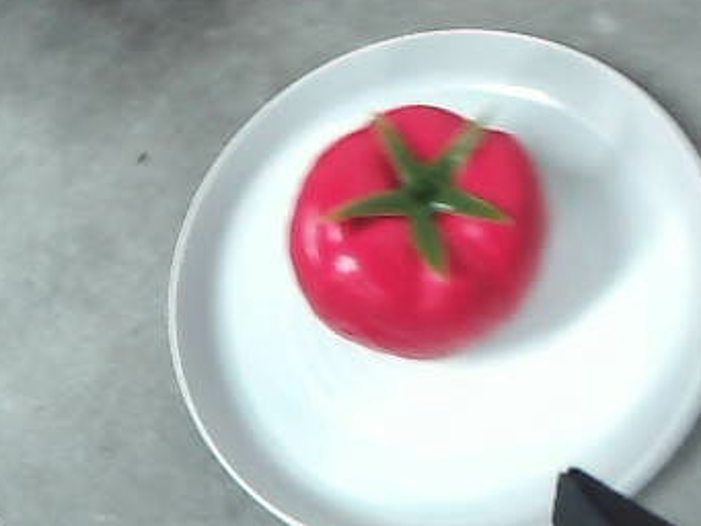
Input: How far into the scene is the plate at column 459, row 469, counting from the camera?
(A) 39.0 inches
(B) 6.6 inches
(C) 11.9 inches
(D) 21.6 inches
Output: C
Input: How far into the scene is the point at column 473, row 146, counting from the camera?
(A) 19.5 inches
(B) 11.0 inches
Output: B
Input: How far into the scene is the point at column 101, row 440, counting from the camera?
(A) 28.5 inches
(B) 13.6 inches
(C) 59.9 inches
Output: B
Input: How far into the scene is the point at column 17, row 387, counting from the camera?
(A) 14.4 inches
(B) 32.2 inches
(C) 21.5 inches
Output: A
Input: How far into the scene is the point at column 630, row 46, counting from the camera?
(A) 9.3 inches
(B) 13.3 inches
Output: B
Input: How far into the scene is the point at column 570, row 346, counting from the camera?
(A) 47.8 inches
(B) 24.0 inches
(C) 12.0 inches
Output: C
